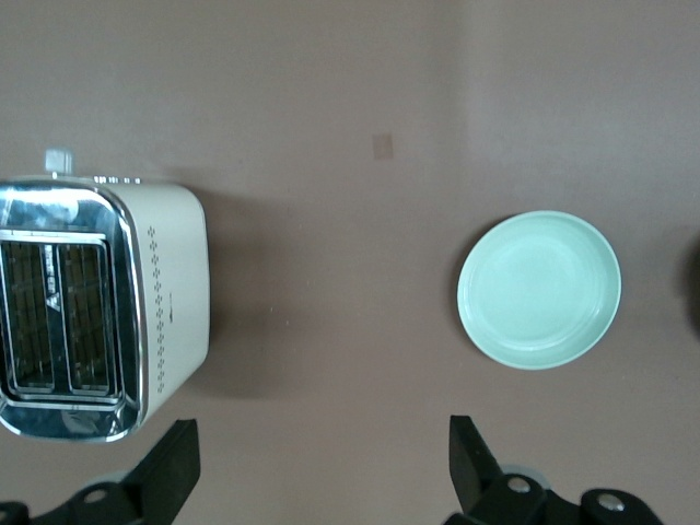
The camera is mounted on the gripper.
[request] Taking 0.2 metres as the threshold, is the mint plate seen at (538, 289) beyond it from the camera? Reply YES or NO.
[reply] YES
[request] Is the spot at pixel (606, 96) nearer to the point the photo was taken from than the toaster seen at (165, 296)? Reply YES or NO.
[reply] NO
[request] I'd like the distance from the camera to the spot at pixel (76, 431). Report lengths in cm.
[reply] about 40 centimetres
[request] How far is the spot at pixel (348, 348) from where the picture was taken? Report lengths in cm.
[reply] about 57 centimetres
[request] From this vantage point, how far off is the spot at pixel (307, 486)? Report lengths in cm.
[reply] about 61 centimetres
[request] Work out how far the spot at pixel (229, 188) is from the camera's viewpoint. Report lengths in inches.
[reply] about 21 inches
